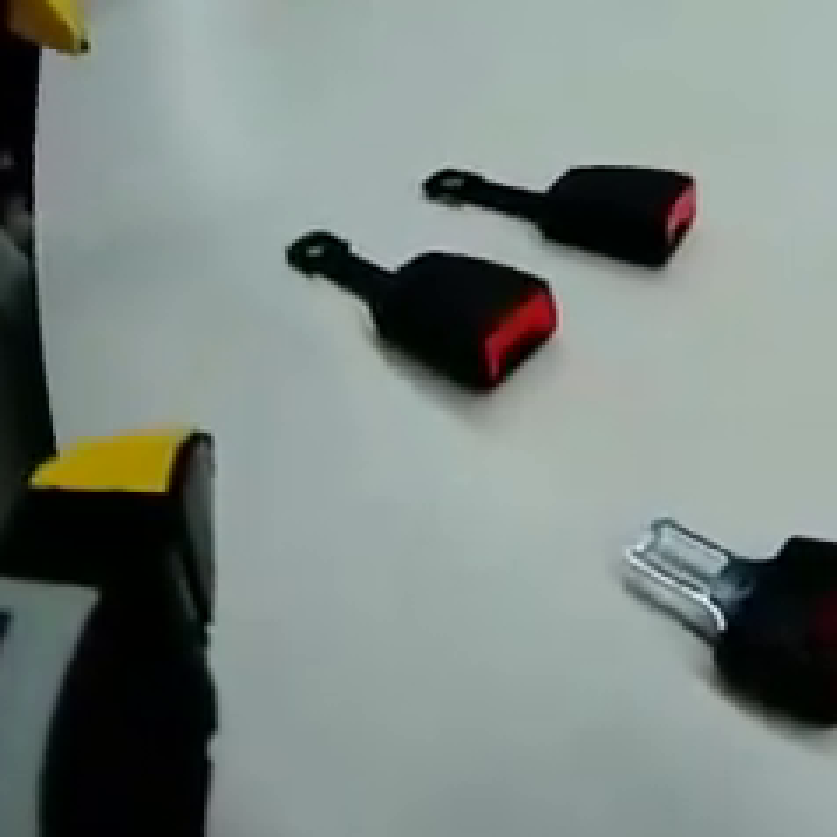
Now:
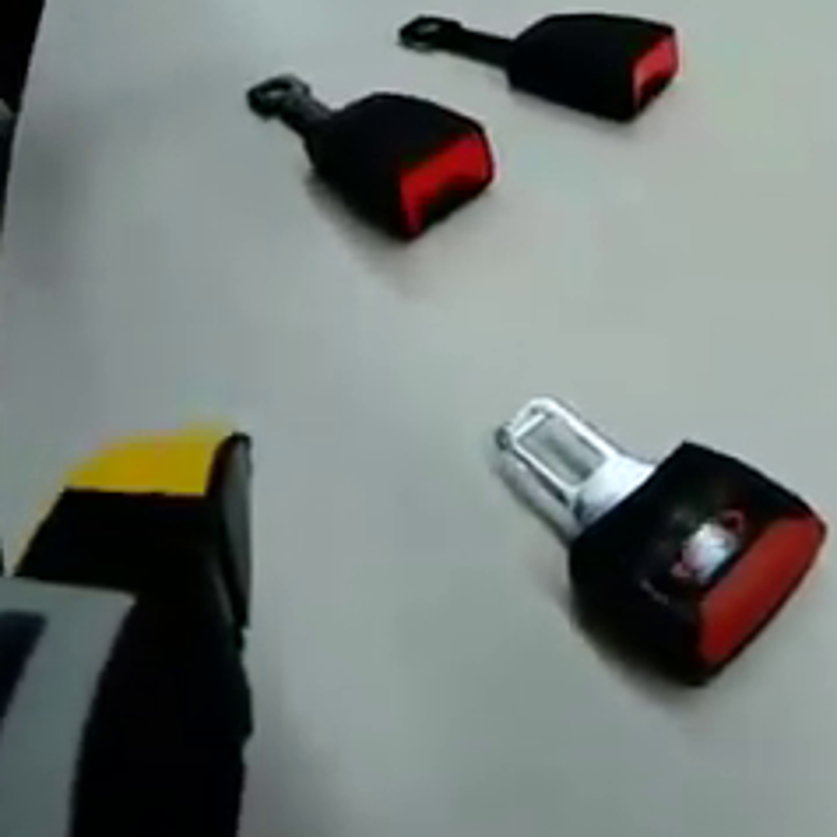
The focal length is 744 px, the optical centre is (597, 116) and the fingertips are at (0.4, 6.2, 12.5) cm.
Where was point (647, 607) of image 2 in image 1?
[791, 666]
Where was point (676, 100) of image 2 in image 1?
[698, 241]
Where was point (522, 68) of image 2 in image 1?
[553, 220]
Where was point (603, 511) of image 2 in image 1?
[736, 601]
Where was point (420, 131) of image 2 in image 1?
[491, 292]
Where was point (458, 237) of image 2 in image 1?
[533, 385]
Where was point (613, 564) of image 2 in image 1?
[756, 639]
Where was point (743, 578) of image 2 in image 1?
out of view
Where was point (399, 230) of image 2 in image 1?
[478, 382]
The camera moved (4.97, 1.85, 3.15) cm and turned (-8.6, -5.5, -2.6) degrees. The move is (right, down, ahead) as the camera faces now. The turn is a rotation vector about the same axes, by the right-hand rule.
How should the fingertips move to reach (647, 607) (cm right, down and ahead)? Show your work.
Match in image 1: (791, 666)
Lens distortion: too large to triangulate
Depth by eye ≈ 13.3 cm
Right of the camera ≈ 1.1 cm
Down from the camera ≈ 10.4 cm
Offset = (right, down, depth) - fingertips = (1.1, 10.4, 13.3) - (0.4, 6.2, 12.5) = (0.7, 4.2, 0.8) cm
Is that point where the fingertips would close? no
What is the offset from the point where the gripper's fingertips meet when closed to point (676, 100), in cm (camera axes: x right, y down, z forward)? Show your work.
Match in image 1: (698, 241)
Lens distortion: small
Without the rotation = (698, 241) rotated by (8.6, 5.5, 2.6) degrees = (767, 135)
Parallax in x = 767 - 676 = 91 px
Pixels from centre = 767 - 597 = 170 px
Depth = (focal length * move right - pixels from centre * move ahead) / parallax = (744 * 4.97 - 170 * 3.15) / 91 = (3697.68 - 535.5) / 91 = 3162.18 / 91 = 34.7 cm
Right of the camera = (x - centre x) * depth / focal length = (676 - 597) * 34.7 / 744 = 3.7 cm
Down from the camera = (y - centre y) * depth / focal length = (100 - 116) * 34.7 / 744 = -0.7 cm
Offset = (right, down, depth) - fingertips = (3.7, -0.7, 34.7) - (0.4, 6.2, 12.5) = (3.3, -6.9, 22.2) cm
Is that point where the fingertips would close? no
